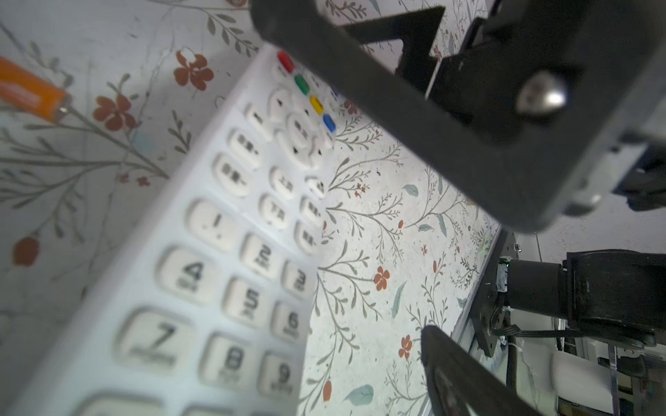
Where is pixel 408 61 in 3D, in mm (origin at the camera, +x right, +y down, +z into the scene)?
(57, -80, 138)

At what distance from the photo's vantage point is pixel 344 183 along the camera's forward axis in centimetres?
15.9

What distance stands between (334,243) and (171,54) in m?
0.122

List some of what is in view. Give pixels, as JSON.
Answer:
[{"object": "blurred black bar", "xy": [432, 144]}]

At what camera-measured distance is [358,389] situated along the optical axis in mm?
155

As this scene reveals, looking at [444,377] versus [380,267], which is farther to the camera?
[380,267]

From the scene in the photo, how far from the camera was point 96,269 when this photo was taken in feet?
0.265

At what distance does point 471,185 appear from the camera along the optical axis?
50 millimetres

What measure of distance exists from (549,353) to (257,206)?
834 millimetres

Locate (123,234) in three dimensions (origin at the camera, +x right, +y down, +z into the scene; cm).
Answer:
(-7.0, 1.0, 8.6)

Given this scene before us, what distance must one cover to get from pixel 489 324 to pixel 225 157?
14.15 inches

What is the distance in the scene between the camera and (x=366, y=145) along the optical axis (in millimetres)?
177

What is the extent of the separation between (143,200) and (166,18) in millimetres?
74

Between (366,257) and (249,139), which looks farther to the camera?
(366,257)

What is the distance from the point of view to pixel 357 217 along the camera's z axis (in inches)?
6.48

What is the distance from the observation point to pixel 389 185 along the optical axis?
192mm

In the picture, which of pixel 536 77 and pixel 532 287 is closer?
pixel 536 77

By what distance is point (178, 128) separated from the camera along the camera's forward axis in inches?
3.91
